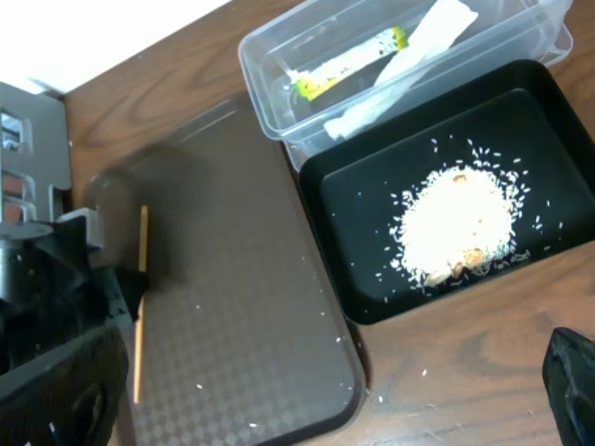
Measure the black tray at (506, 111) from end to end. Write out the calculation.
Real size ≈ 28.3 cm
Opposite edges: (317, 241), (589, 137)
Apparent size = √((589 - 317)² + (241 - 137)²) = 291 px
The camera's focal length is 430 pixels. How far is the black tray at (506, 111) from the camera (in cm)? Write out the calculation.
Depth = focal length × real size / apparent size = 430 × 28.3 / 291 = 41.8 cm
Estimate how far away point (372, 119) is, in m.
0.460
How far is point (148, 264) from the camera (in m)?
0.538
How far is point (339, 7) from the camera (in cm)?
47.2
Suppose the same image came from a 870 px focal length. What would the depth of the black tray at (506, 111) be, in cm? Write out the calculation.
Depth = focal length × real size / apparent size = 870 × 28.3 / 291 = 84.6 cm
